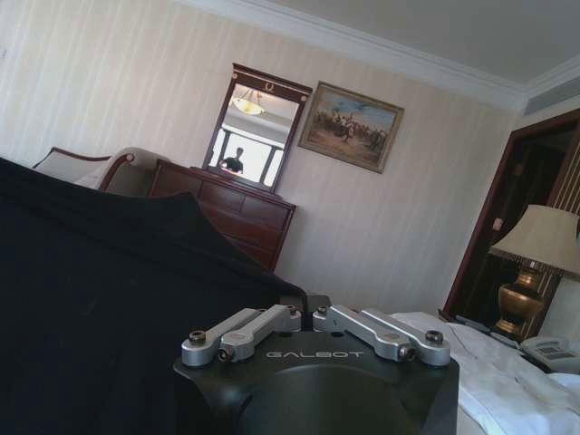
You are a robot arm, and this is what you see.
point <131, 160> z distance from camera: 2.55 m.
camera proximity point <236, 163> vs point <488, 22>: Point <488, 22>.
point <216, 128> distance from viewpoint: 3.15 m.
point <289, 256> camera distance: 3.23 m.
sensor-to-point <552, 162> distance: 2.79 m.
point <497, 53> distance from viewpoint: 2.69 m.
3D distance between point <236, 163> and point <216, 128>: 0.36 m.
